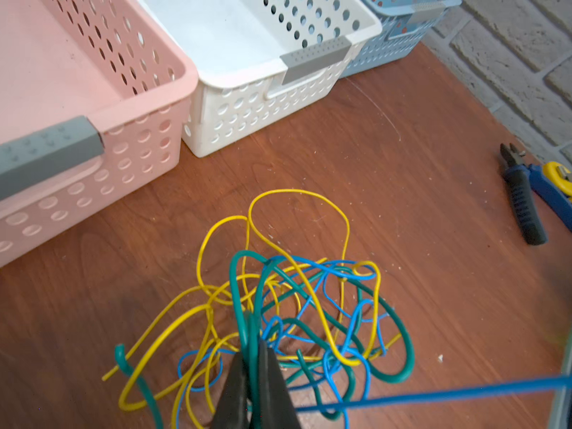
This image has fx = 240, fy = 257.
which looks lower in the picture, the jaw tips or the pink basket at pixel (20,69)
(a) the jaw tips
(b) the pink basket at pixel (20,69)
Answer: (a) the jaw tips
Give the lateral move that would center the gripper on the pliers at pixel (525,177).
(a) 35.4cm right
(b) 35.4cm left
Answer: (a) 35.4cm right
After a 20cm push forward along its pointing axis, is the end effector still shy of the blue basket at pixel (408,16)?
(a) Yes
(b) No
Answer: (a) Yes
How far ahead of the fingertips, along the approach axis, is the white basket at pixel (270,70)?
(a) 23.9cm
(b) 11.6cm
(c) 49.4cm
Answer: (b) 11.6cm
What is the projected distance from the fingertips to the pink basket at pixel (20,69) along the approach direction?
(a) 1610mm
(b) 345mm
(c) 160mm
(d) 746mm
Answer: (c) 160mm
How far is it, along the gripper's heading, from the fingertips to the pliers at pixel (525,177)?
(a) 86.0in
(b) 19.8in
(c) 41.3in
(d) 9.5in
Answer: (d) 9.5in
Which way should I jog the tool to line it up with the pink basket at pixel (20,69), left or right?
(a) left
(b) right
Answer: (a) left
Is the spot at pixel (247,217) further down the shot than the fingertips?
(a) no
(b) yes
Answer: (a) no
